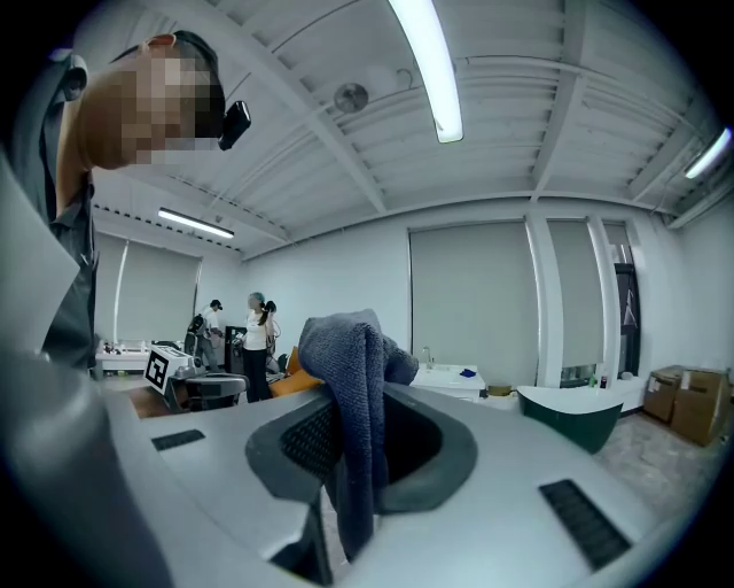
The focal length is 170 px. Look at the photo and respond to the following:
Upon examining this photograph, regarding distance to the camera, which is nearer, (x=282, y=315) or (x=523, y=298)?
(x=523, y=298)

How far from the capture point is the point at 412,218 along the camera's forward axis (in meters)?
2.127

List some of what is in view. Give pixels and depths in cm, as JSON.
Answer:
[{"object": "cloth", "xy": [350, 369], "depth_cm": 9.3}]

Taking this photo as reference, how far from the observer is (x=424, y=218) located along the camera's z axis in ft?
6.734

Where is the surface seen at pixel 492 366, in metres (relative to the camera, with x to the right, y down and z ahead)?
(1.417, 0.799, 1.635)

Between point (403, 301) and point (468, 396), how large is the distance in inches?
47.81

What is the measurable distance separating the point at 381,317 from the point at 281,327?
194.2 centimetres

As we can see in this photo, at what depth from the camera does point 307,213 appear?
7.275 ft

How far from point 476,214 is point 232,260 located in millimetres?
4832

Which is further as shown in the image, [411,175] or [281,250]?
[281,250]

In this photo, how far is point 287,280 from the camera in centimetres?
303.5

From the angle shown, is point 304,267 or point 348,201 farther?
point 304,267

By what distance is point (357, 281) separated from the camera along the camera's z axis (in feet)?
7.766

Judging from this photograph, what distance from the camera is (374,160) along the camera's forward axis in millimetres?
1450

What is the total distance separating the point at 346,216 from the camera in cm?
233.8

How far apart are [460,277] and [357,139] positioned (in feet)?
5.920

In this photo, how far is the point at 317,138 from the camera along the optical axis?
1154mm

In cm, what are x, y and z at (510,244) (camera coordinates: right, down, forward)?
(171.8, -62.6, 168.1)
